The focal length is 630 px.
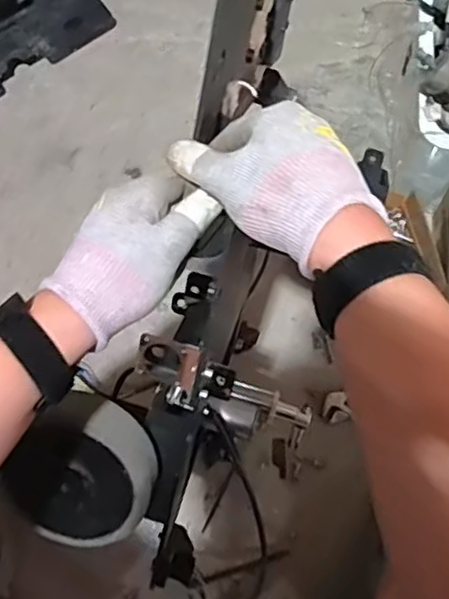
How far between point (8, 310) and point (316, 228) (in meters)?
0.184

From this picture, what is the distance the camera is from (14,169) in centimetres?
103.0

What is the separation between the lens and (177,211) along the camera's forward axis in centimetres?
41.0

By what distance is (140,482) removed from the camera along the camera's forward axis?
1.871 feet

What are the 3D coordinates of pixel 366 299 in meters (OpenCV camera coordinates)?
(0.071, -0.001, 0.313)

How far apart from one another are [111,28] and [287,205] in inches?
36.58

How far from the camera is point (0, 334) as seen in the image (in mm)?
374

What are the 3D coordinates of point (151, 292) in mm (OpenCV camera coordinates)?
(-46, -6, 399)

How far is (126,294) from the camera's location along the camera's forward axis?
15.31 inches

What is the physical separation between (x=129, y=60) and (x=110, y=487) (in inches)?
30.96

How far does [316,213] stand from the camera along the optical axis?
329 mm

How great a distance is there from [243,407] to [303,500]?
24.3 centimetres

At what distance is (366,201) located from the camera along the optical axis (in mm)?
340

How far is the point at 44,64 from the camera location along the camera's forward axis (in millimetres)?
1109

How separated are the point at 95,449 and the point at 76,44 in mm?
826

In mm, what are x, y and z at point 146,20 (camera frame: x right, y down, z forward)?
(-146, -518, 1111)

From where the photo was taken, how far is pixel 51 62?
3.640 ft
